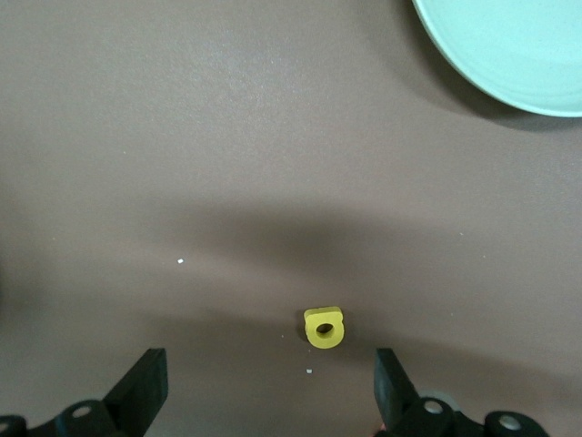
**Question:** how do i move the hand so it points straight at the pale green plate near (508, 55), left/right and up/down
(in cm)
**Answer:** Right 13.3 centimetres, up 15.4 centimetres.

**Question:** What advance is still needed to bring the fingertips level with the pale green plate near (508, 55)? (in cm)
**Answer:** Roughly 4.8 centimetres.

